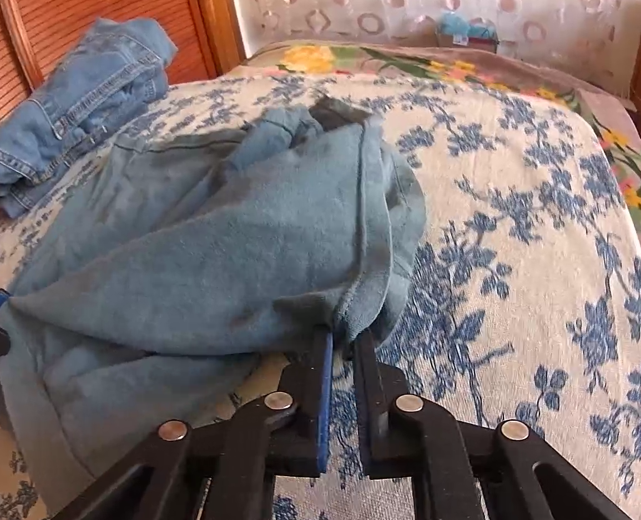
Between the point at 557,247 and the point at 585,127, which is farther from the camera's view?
the point at 585,127

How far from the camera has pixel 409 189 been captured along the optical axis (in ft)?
0.60

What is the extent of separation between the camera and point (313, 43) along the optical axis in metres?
1.19

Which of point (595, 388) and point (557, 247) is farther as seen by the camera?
point (557, 247)

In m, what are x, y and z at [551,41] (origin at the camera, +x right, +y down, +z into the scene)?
(1.224, -1.164, 1.231)

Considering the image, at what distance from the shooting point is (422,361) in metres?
0.13

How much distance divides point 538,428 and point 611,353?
0.179 ft

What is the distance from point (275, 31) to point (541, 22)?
64.68 inches

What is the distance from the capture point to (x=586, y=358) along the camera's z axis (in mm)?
114

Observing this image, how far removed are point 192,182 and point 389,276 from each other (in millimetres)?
153

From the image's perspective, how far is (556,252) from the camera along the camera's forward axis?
0.15 metres

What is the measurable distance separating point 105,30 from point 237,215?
396 millimetres

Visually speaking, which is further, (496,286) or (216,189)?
(216,189)

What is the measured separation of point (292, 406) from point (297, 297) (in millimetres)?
56

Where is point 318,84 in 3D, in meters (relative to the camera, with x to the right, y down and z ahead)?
(-0.004, -0.179, 0.317)

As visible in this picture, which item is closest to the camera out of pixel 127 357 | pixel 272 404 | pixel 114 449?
pixel 272 404

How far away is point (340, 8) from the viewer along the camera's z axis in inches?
63.83

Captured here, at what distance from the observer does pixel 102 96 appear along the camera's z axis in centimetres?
26.5

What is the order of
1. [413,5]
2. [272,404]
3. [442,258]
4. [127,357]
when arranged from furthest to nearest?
[413,5], [442,258], [127,357], [272,404]

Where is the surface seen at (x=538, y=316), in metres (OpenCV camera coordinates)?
(0.099, 0.027, 0.132)

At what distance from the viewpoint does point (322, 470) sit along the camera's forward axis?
6.5 centimetres

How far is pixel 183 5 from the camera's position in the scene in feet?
3.09

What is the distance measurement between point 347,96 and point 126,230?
0.22m
